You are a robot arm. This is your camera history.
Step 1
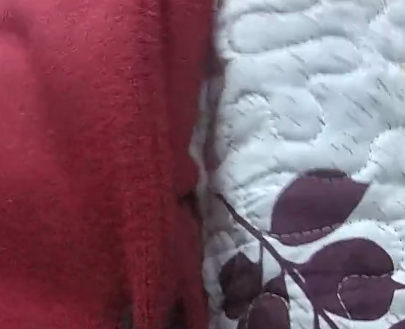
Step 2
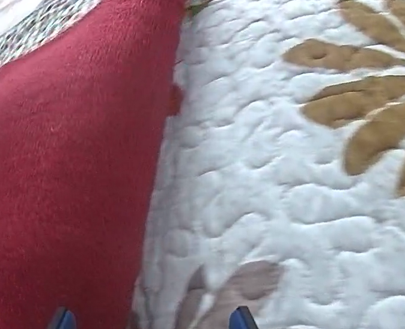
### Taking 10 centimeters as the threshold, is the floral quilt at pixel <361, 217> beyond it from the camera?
Yes

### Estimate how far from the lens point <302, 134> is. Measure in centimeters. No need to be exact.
About 19 centimeters

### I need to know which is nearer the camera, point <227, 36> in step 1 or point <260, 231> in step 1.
Point <260, 231> in step 1

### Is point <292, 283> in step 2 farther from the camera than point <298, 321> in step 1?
Yes

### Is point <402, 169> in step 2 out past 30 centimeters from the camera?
No

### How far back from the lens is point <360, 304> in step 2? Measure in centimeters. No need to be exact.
About 14 centimeters

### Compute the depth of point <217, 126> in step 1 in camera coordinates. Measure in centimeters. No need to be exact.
About 13 centimeters

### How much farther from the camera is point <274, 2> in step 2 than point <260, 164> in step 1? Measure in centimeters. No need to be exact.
12 centimeters

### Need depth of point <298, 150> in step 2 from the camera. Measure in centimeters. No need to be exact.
About 18 centimeters

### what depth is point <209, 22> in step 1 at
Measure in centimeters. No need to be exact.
About 14 centimeters

